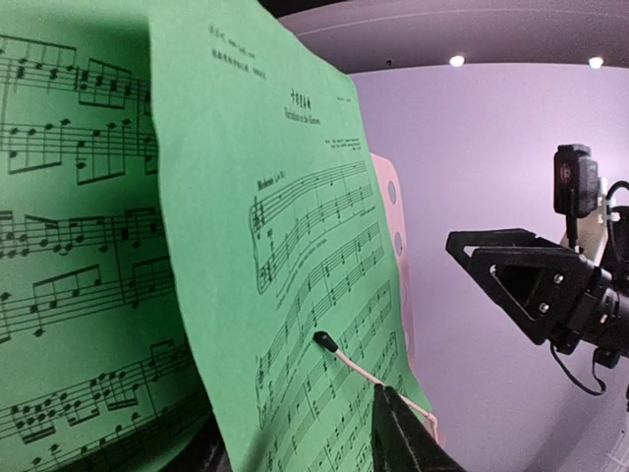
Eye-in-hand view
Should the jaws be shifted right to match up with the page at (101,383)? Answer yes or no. no
